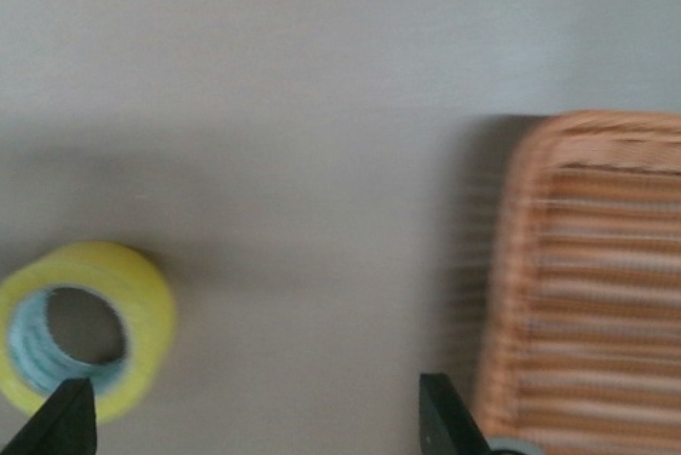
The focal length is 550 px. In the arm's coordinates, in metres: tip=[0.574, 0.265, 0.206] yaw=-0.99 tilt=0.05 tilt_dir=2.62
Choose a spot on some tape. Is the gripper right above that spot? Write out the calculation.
Tape: pixel (26, 364)
Where the gripper would land: (289, 231)
Error right in the image: about -0.168 m
Error up in the image: about -0.079 m
Image right, in the arm's axes = (cos(yaw), sin(yaw)) = (cos(-0.99), sin(-0.99)) = (0.549, -0.836)
Image up, in the arm's axes = (-sin(yaw), cos(yaw)) = (0.836, 0.549)
Move = error right * image right + error up * image up = -0.168 * (0.549, -0.836) + (-0.079) * (0.836, 0.549) = (-0.158, 0.097) m
Goal = tip + move = (0.574, 0.265) + (-0.158, 0.097) = (0.416, 0.362) m
Length of the move = sqrt((-0.158)^2 + 0.097^2) = 0.185 m
Lined up (within 0.02 m)? 0.185 >= 0.02, so no
